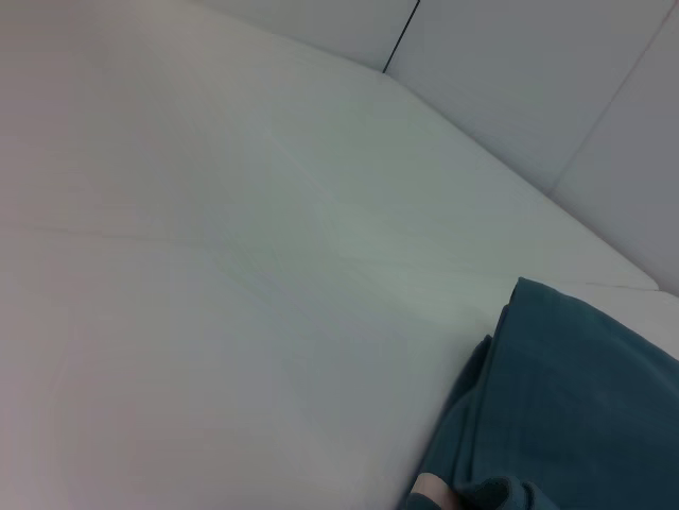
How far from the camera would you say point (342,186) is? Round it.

0.54 m

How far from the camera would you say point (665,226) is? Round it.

0.78 m

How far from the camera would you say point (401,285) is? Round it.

0.43 m

